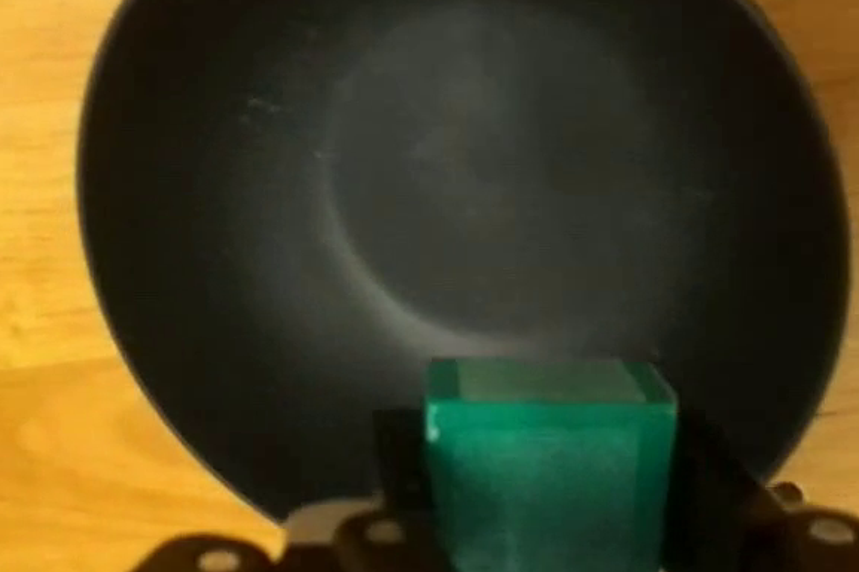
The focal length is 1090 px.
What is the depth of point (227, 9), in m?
0.25
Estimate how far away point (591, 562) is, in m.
0.15
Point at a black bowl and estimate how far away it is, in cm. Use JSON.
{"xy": [450, 142], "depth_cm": 28.1}
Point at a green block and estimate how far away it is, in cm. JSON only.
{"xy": [550, 429], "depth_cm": 14.7}
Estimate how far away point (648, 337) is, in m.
0.28
